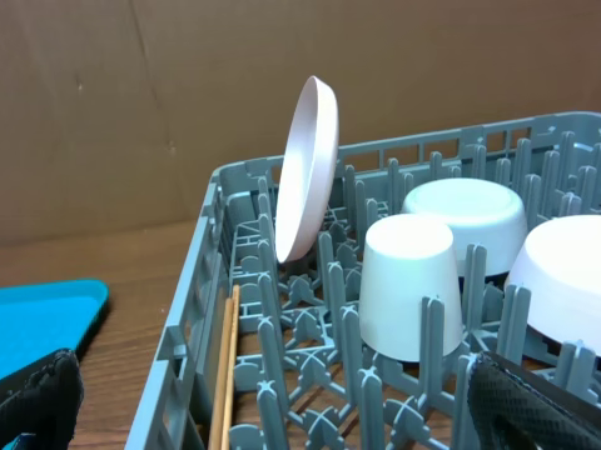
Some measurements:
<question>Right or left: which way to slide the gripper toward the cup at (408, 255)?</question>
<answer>right</answer>
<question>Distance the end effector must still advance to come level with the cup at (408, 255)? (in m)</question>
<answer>0.152 metres</answer>
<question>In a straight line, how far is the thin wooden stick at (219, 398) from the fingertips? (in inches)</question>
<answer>8.2 inches</answer>
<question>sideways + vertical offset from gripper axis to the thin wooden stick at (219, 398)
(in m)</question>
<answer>0.038 metres left, 0.155 metres down</answer>
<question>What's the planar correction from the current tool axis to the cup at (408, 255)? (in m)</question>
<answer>0.084 metres right, 0.053 metres down</answer>
